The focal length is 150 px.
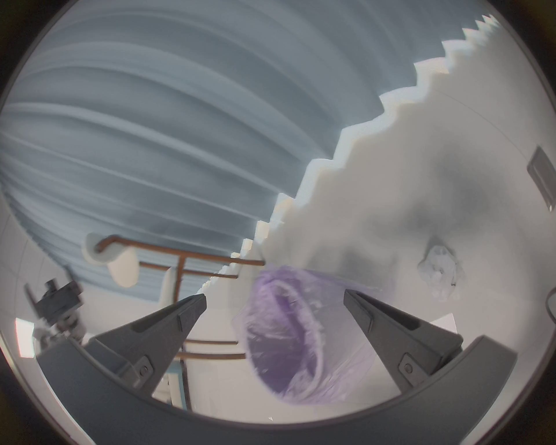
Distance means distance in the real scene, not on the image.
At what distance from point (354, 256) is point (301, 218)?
27.8 cm

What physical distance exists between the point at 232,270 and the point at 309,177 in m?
0.846

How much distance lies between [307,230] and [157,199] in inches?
25.63

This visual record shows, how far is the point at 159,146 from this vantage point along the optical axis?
0.408m

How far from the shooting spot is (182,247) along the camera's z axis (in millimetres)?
844

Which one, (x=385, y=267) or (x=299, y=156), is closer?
(x=385, y=267)

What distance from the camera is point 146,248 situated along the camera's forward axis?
46.2 cm

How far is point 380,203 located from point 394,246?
0.396 ft

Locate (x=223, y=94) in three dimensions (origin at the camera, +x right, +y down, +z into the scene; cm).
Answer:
(-14.9, -35.4, 32.1)

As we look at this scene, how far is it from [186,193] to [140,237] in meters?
0.518

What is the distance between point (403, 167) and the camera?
303 mm

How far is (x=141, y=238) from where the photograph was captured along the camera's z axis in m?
0.687

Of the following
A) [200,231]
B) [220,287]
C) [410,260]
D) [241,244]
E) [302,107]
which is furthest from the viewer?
[220,287]

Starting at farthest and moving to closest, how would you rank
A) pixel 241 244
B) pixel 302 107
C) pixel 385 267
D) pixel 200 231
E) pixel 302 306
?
pixel 241 244 > pixel 200 231 > pixel 302 107 > pixel 385 267 > pixel 302 306

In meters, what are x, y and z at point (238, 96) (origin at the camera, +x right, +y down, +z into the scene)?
(-0.105, -0.337, 0.320)

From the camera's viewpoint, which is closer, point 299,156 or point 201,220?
point 299,156

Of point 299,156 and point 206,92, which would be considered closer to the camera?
point 206,92

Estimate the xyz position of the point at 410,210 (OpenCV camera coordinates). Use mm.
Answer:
(311, -29, 277)

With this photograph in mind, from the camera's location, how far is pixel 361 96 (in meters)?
0.312

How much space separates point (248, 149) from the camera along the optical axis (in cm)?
46.2

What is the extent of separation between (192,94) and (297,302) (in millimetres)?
573

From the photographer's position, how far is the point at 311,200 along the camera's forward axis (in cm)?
58.9

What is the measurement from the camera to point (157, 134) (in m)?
0.309
